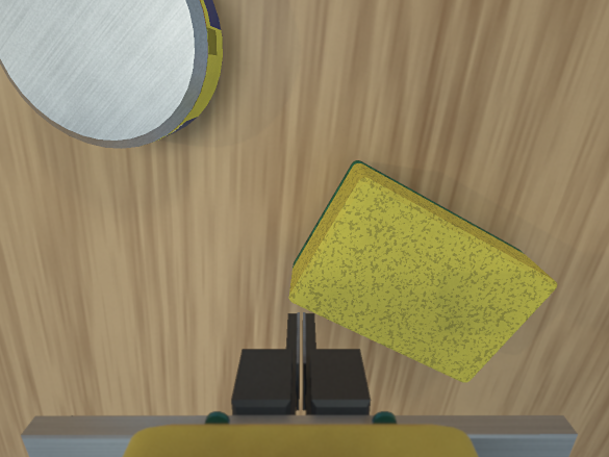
Q: Need depth of pixel (456, 116) from the camera.
A: 192 mm
Q: Give me the depth of pixel (135, 14).
A: 149 mm
Q: Estimate depth: pixel (497, 198).
A: 206 mm
Q: Report the depth value at the can seen at (106, 48).
A: 154 mm
Q: Identify whichever of pixel (517, 206) and pixel (14, 72) lies farther from the camera.
A: pixel (517, 206)
Q: Let me know the depth of the sponge seen at (414, 275).
A: 181 mm
Q: Estimate depth: pixel (228, 66).
A: 187 mm
Q: I'd like the distance from the camera to pixel (379, 116).
A: 193 mm
